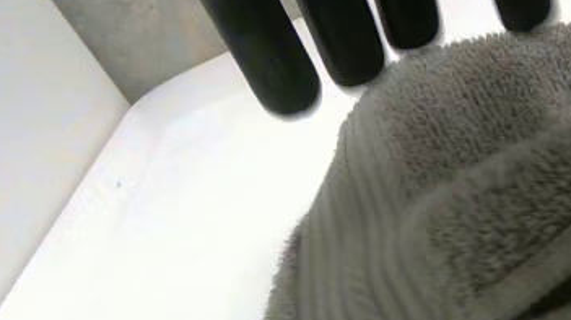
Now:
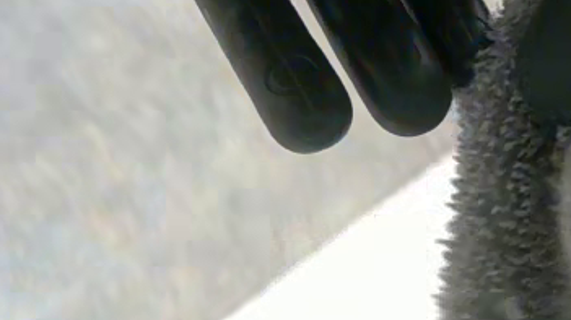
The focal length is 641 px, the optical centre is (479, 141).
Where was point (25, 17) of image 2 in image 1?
out of view
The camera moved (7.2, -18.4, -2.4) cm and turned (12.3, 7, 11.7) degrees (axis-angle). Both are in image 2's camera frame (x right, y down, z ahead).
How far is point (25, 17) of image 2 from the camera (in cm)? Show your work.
Same point in image 1: out of view, so can't triangulate
Depth ≈ 54.7 cm
